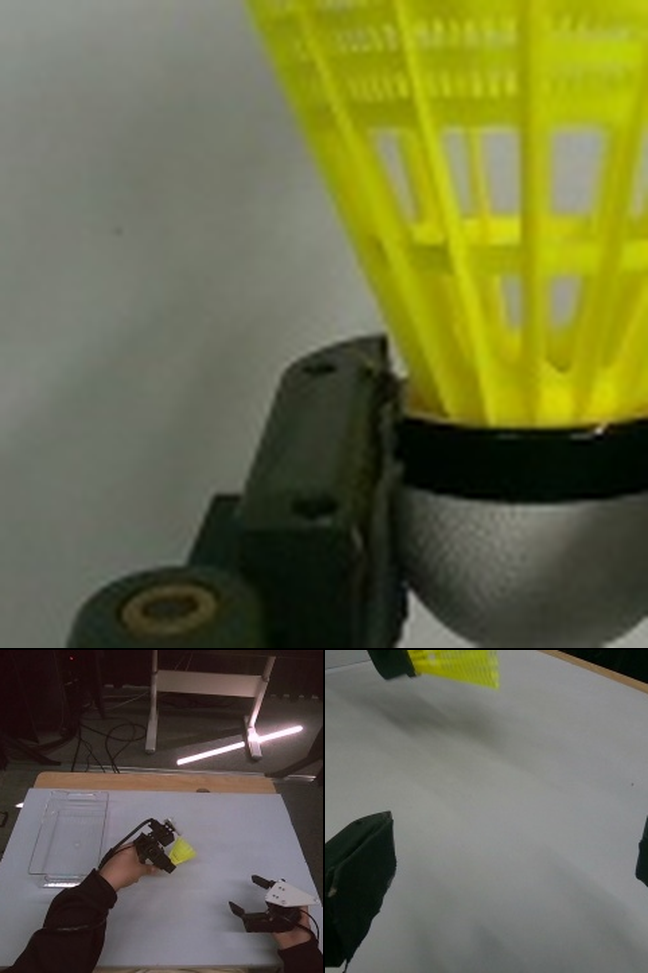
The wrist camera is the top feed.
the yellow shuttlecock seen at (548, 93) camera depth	0.067 m
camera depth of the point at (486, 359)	0.078 m
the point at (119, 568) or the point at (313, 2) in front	the point at (313, 2)
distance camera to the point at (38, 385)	0.159 m
